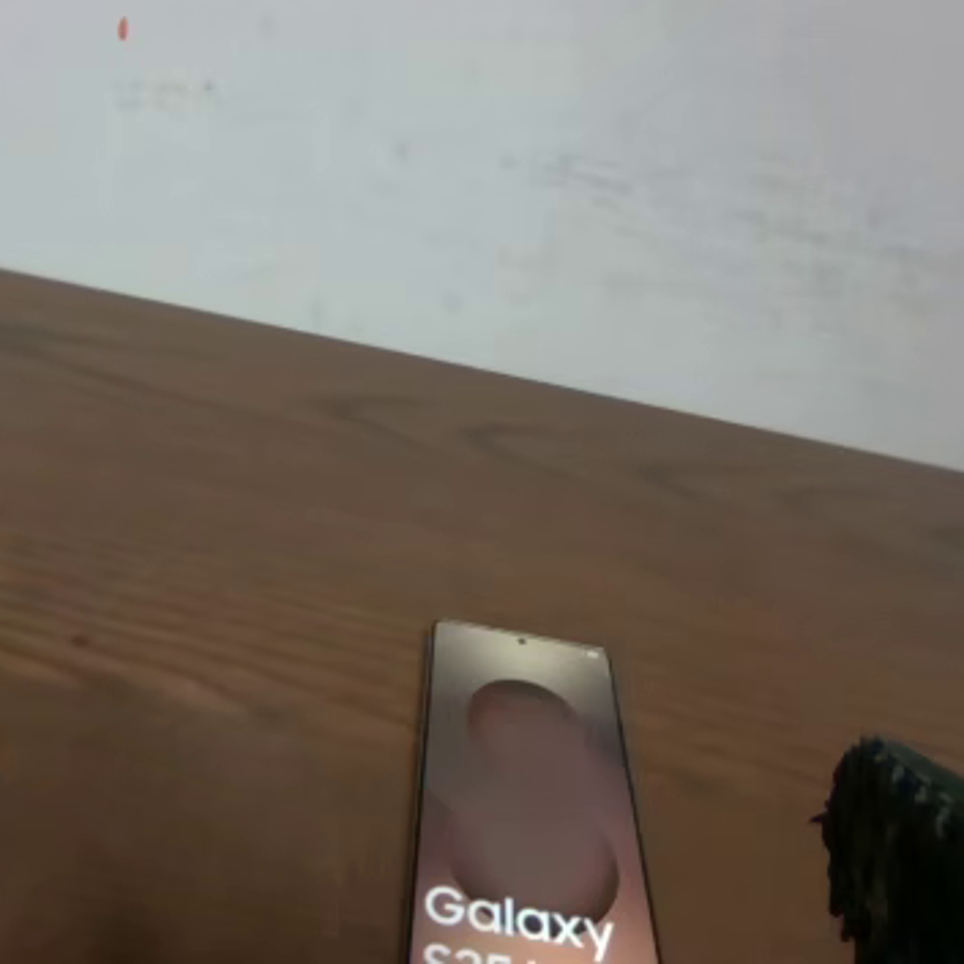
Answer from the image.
1. Alignment to the phone @ <531, 880>, two components please: lateral and vertical. (Unit: centimeters) A rough figure will do.
Right: 4 centimeters; down: 16 centimeters.
2. By how much should the gripper move forward to bring its tips level with the phone @ <531, 880> in centimeters? A rough figure will do.
About 12 centimeters.
